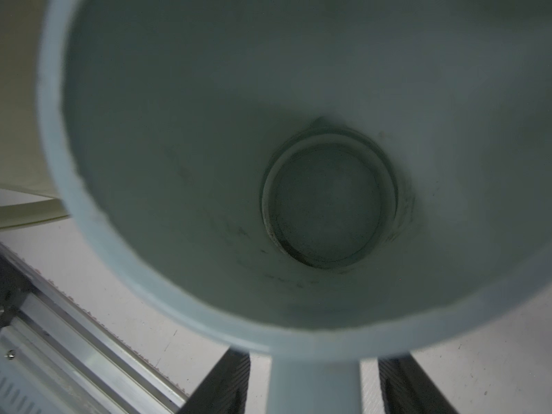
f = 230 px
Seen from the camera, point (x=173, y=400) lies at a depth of 0.231 m.
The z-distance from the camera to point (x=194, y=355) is 0.237 m.
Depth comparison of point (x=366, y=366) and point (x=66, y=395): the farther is point (x=66, y=395).
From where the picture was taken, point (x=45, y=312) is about 0.261 m away.
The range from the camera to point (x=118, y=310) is 0.249 m.
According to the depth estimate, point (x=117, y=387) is 0.241 m from the camera.
